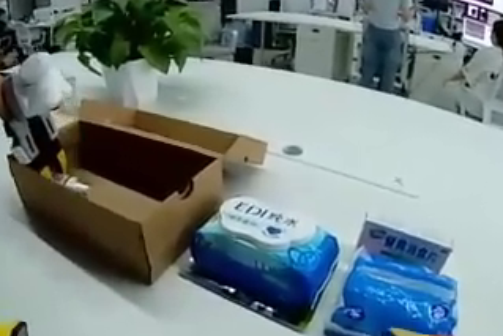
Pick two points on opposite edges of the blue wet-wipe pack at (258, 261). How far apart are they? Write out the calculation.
Physical size: about 10.2 cm
Edge pixels: (241, 296), (284, 211)
Apparent size = sqrt((284 - 241)^2 + (296 - 211)^2) = 95 px
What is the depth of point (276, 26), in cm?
410.8
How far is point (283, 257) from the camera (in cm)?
30.9
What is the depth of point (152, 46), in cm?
73.0
